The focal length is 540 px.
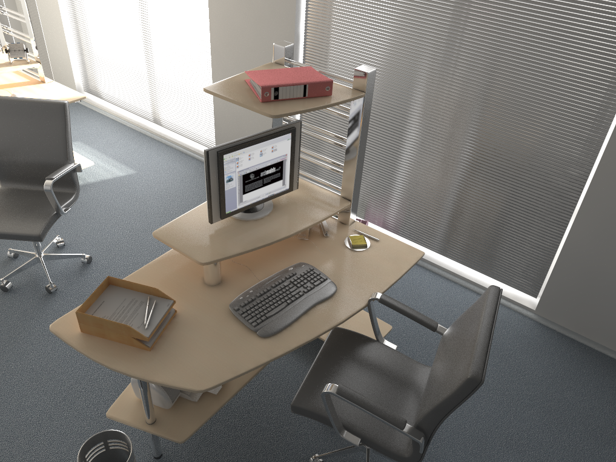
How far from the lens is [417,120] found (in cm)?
337

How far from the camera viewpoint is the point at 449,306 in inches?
136

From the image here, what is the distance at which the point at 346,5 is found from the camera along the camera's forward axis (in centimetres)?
330

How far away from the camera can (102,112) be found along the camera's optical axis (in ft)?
17.7

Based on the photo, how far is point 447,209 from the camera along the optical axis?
3530 millimetres

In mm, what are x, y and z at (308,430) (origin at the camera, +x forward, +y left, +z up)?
(2680, -3, -997)

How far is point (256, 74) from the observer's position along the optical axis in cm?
238

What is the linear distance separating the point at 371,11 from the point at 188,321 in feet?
7.05

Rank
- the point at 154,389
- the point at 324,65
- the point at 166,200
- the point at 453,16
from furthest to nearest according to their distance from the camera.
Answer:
the point at 166,200 > the point at 324,65 > the point at 453,16 > the point at 154,389

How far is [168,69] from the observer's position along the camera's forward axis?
4.61 meters

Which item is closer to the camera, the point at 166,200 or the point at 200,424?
the point at 200,424

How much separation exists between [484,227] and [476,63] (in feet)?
3.37

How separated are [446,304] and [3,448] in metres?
2.56

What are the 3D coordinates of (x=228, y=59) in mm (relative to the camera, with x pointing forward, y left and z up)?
(4023, 594, 1289)

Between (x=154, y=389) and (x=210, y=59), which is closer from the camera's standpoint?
(x=154, y=389)

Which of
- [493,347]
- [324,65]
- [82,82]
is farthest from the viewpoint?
[82,82]

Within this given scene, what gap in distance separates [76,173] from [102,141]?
172 cm

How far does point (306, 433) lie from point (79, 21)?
14.5 ft

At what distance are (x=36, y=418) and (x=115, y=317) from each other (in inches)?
38.0

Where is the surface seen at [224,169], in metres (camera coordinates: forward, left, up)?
(2.32, 0.36, 0.26)

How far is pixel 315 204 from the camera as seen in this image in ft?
8.88

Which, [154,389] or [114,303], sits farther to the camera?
[154,389]

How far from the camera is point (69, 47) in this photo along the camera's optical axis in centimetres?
530
